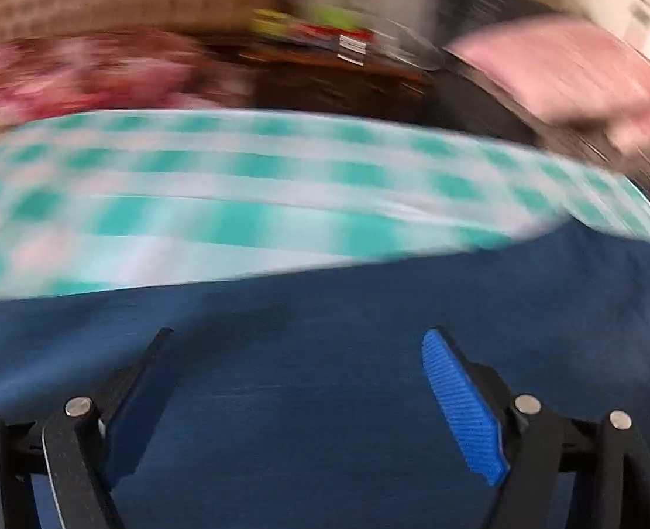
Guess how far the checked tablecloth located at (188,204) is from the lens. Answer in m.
Approximately 0.309 meters.
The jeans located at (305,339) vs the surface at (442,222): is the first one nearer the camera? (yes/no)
Yes
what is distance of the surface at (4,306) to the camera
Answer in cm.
That's 18.3 centimeters.
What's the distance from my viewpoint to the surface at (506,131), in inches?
26.9 inches or so.
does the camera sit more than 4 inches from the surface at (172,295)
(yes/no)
Yes
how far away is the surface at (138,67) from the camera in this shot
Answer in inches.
It's 28.7 inches away.
